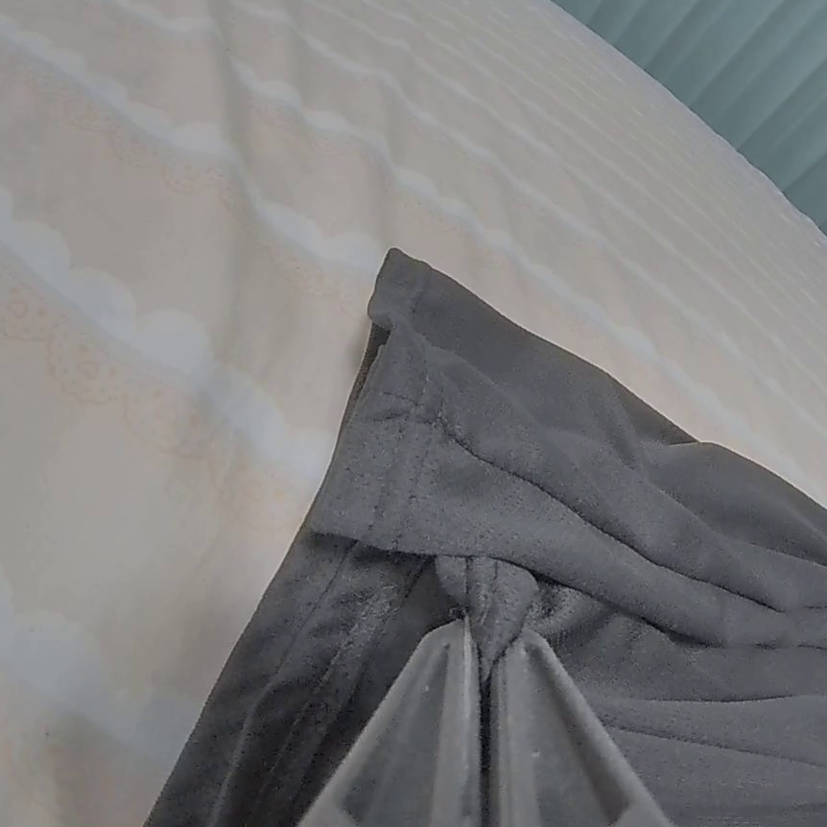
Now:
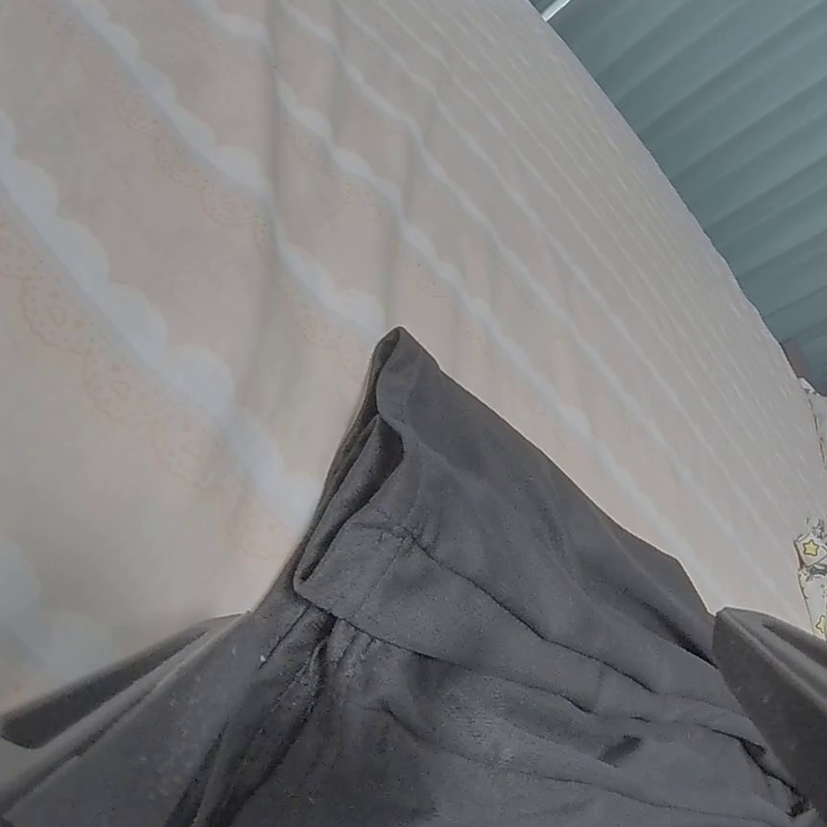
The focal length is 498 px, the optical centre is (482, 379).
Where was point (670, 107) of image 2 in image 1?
[669, 34]
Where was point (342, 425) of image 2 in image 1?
[350, 369]
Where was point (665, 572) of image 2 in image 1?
[771, 488]
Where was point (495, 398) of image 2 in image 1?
[534, 326]
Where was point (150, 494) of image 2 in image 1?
[126, 471]
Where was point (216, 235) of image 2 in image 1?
[181, 204]
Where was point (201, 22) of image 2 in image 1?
[147, 29]
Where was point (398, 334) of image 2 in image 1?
[392, 254]
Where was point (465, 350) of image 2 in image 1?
[489, 281]
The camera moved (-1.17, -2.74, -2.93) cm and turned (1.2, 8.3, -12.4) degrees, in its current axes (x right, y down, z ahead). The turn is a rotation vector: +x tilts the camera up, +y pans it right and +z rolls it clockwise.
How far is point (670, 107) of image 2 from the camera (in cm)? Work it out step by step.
In image 1: (669, 34)
Lens distortion: too large to triangulate
Depth by eye ≈ 135.9 cm
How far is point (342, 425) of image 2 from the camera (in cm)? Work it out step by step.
In image 1: (350, 369)
Lens distortion: small
Without the rotation = (350, 369) rotated by (-1.2, -8.3, 12.4) degrees = (274, 342)
Shift in y = 342 − 425 = -83 px
Pixels from centre = 342 − 379 = -37 px
Depth = (focal length × move down − pixels from centre × move ahead) / shift = (498 × (-2.74) − (-37) × (-2.93)) / (-83) = (-1364.52 − 108.41) / (-83) = -1472.93 / (-83) = 17.7 cm
